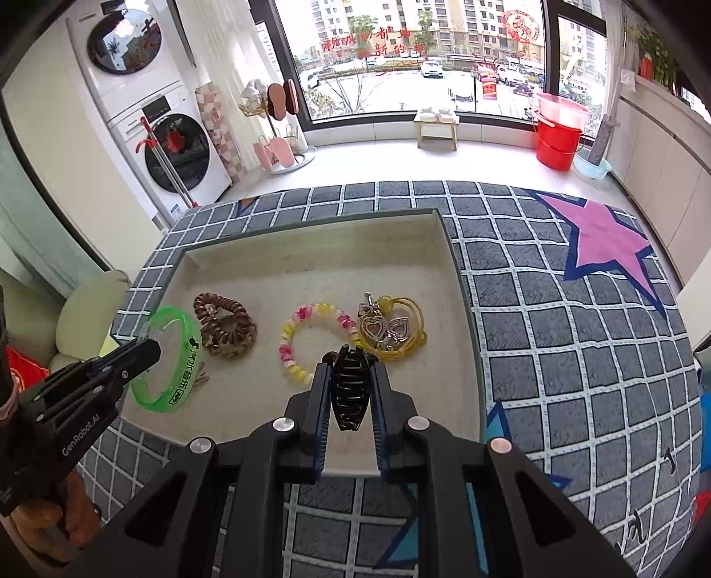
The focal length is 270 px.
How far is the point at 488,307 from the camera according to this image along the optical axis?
201 millimetres

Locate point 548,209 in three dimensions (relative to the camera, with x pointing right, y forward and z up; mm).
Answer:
(238, 247, 112)

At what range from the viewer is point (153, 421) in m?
0.191

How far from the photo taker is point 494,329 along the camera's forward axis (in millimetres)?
189

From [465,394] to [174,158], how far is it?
166.1cm

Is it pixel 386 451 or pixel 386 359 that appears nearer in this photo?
pixel 386 451

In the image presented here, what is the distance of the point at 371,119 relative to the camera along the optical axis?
5.034 ft

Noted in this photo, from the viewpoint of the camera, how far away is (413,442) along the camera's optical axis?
0.229 feet

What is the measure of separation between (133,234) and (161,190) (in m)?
0.496

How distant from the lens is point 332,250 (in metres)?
0.257

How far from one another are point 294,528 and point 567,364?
9.04 inches

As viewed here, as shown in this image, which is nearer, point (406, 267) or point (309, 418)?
point (309, 418)

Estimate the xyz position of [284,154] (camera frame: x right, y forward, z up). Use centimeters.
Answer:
(-40.2, 150.6, 93.8)

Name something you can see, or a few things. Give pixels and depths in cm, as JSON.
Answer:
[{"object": "grey checked cloth", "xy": [556, 356], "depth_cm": 16.3}]

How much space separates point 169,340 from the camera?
0.161 m

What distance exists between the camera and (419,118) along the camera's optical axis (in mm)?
1313

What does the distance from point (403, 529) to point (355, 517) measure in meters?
0.032

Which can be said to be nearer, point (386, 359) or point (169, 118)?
point (386, 359)
